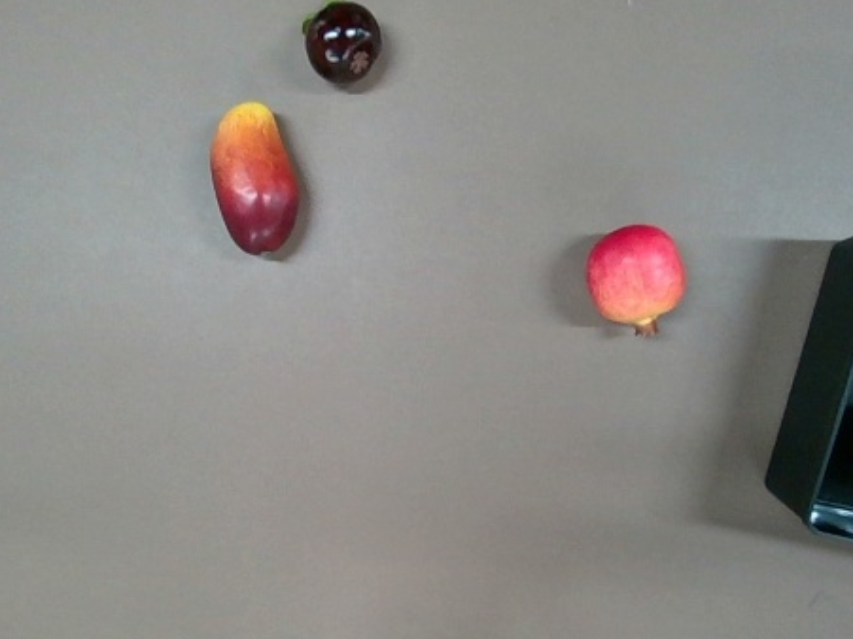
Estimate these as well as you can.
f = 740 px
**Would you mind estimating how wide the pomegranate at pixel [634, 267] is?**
0.078 m

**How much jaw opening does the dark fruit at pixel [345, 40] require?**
0.058 m

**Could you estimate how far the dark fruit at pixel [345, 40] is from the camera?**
0.568 m

